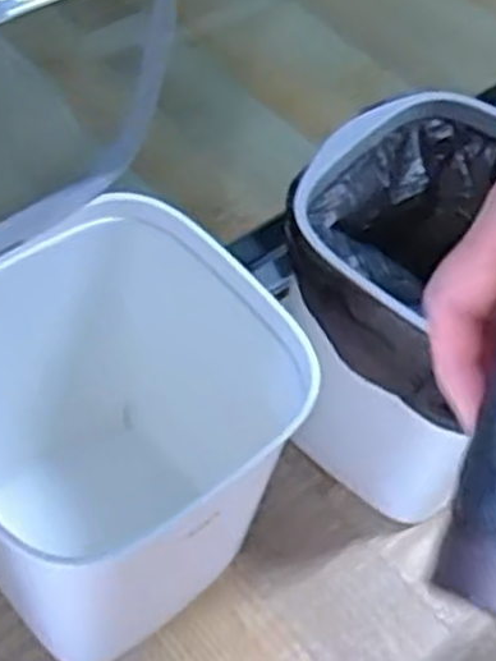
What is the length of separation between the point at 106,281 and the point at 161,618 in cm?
28.9

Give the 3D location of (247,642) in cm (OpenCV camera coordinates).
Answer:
(-0.1, 24.4, 75.7)

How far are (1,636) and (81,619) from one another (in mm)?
65

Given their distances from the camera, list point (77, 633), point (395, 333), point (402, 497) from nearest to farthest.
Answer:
point (395, 333)
point (77, 633)
point (402, 497)

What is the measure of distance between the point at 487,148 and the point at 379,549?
13.81 inches

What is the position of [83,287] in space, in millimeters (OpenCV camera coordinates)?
(-147, -39, 825)

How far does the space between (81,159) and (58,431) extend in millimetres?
432

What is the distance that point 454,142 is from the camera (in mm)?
760

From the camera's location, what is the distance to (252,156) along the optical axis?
1122 mm

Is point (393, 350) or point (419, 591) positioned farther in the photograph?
point (419, 591)

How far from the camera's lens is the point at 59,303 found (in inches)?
32.11

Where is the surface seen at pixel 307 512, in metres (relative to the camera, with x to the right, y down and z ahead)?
(0.051, 0.156, 0.825)

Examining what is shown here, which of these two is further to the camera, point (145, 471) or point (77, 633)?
point (145, 471)

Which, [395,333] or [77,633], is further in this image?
[77,633]

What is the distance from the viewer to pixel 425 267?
83.1cm

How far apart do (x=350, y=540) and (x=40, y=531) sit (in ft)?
0.881

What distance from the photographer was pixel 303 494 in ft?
2.721

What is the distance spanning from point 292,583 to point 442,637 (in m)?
0.126

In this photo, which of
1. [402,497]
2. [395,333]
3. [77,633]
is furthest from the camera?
[402,497]

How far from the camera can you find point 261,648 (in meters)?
0.755

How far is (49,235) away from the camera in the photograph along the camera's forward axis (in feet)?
2.081

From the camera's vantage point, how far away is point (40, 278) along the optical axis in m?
0.800

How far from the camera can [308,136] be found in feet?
3.785
